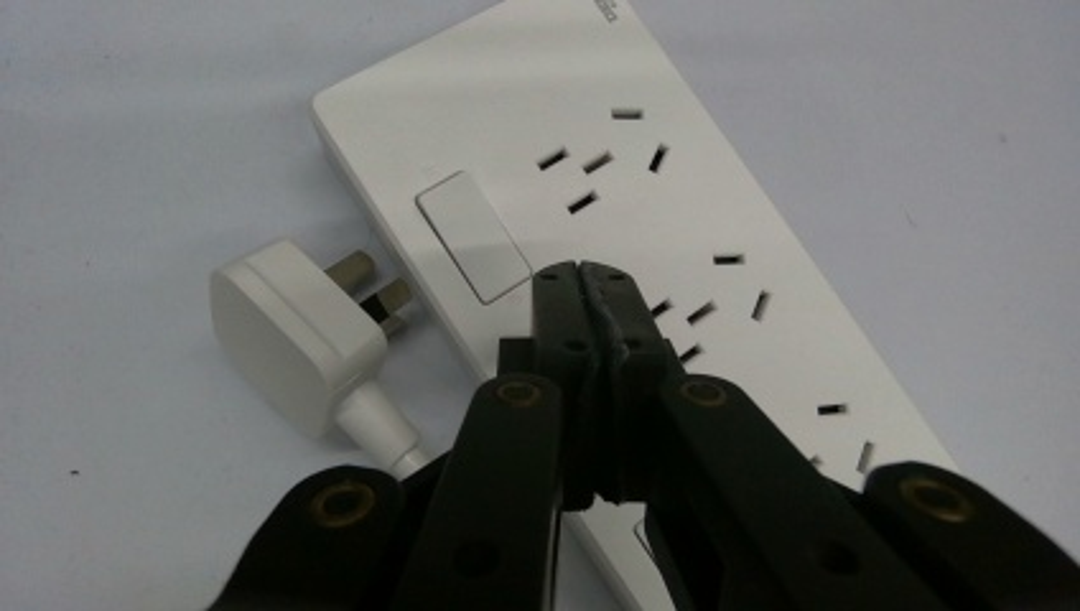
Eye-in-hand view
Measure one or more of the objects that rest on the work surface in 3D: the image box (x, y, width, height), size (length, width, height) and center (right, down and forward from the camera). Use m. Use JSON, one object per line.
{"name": "white power plug", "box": [211, 239, 217, 237], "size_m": [0.054, 0.038, 0.038], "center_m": [-0.042, 0.011, 0.124]}

